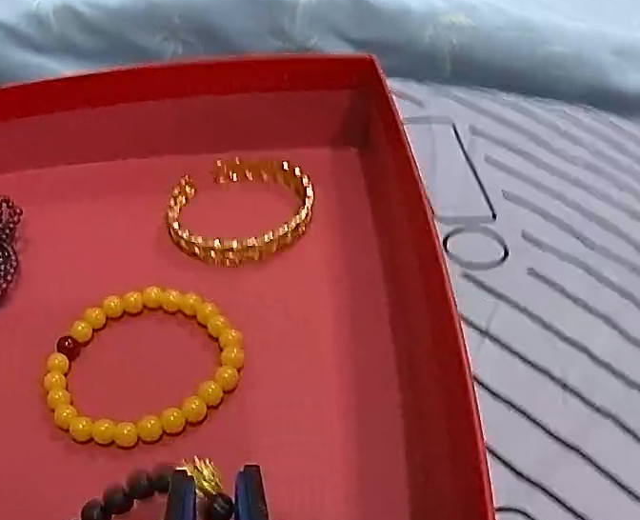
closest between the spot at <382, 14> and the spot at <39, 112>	spot at <39, 112>
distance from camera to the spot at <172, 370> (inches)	7.2
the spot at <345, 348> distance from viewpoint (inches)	7.5
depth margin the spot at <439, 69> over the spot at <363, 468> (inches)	7.7
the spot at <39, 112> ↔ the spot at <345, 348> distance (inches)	6.9
